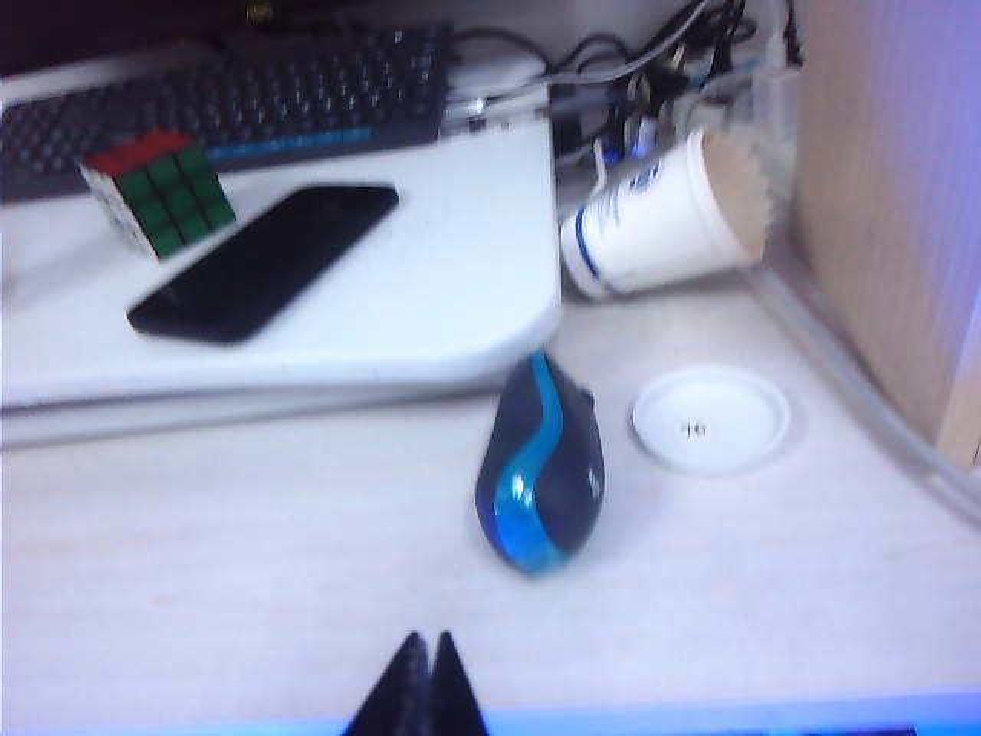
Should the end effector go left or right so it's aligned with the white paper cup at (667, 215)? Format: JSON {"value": "right"}
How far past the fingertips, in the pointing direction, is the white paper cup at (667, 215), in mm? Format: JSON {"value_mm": 272}
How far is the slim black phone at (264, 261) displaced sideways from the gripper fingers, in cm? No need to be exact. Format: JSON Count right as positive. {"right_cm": -13}
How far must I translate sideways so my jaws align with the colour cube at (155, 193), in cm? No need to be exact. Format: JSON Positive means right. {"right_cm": -21}
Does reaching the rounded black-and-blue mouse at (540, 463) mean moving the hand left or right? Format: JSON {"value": "right"}
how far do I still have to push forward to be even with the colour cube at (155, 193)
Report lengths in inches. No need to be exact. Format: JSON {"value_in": 14}
